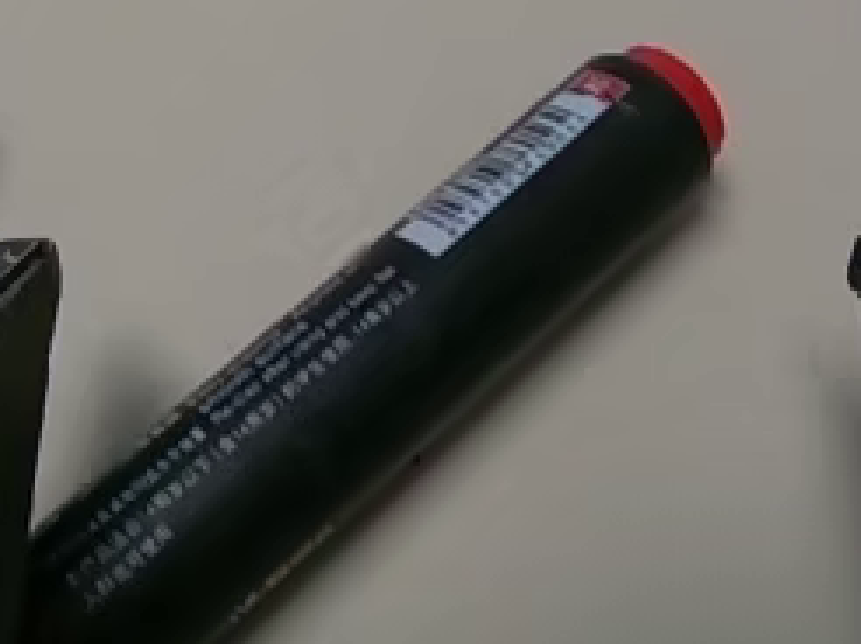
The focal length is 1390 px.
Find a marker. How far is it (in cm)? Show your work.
Position in the image: (372, 351)
Edge pixels: (227, 367), (366, 511)
Apparent size = √((366 − 227)² + (511 − 367)²) = 200 px
Actual size ≈ 1.9 cm
Distance from the camera = focal length × actual size / apparent size = 1390 × 1.9 / 200 = 13.2 cm
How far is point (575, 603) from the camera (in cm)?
13.3
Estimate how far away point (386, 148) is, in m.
0.154
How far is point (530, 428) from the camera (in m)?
0.142
